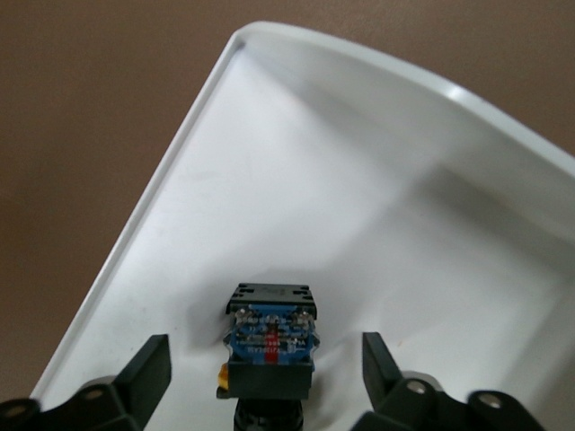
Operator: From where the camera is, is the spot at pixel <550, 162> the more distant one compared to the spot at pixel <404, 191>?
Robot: No.
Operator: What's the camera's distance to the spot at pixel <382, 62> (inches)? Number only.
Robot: 4.1
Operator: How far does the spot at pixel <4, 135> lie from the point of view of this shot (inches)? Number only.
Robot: 8.8
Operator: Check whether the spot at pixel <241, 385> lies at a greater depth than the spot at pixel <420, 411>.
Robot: Yes.
